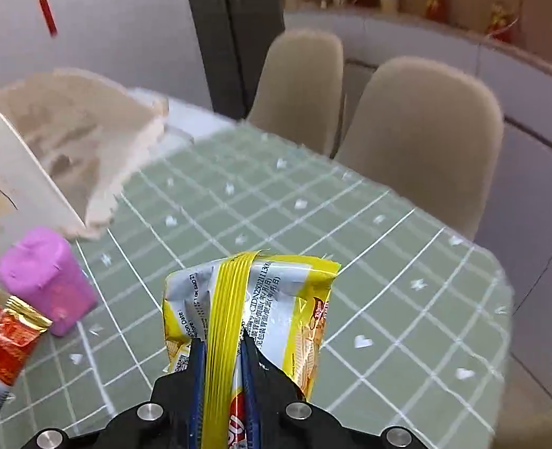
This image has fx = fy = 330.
Which one is more in the foreground, the red wrapper seen at (0, 351) or point (156, 272)?
A. the red wrapper seen at (0, 351) B. point (156, 272)
A.
How much farther into the scene does point (15, 32) lie than the crumpled yellow wrapper seen at (273, 293)?
A. 46.1 cm B. 215.1 cm C. 99.6 cm
C.
What's the front-to-back distance from point (254, 298) to point (125, 38), relative to the camera?
A. 1335.3 cm B. 145.0 cm C. 303.9 cm D. 637.0 cm
B.
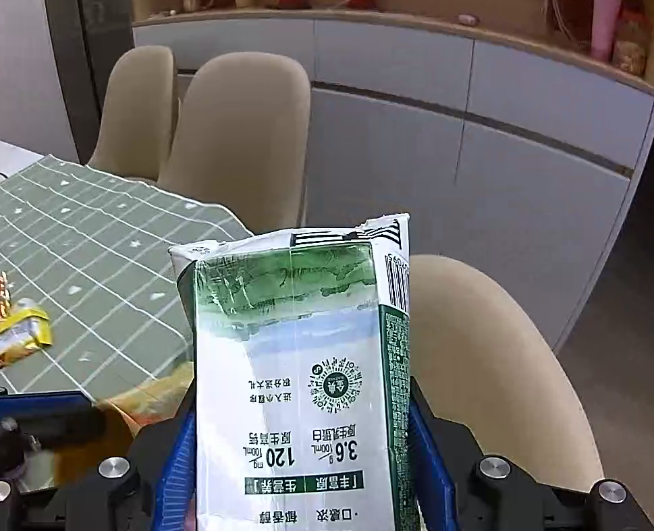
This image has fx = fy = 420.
Which one is more in the foreground, point (385, 155) or point (357, 361)?
A. point (385, 155) B. point (357, 361)
B.
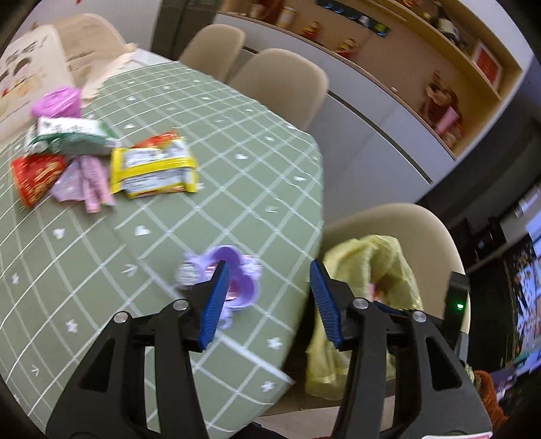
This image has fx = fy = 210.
Which one is more in the foreground, the purple toy carriage seen at (237, 274) or the yellow trash bag seen at (379, 270)?
A. the purple toy carriage B. the yellow trash bag
A.
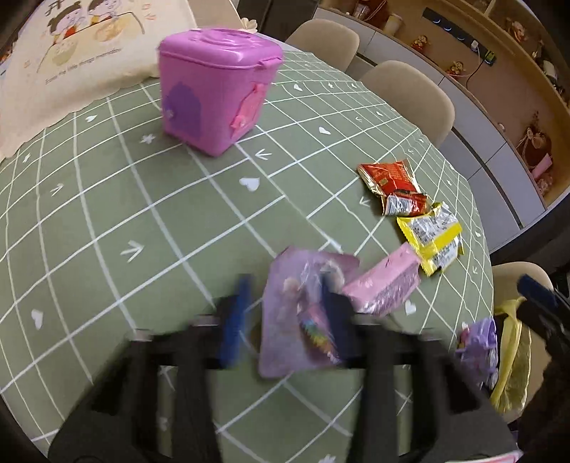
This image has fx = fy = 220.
Which one is more in the foreground, point (191, 161) or the bin seen at (217, 89)?
A. point (191, 161) B. the bin seen at (217, 89)
B.
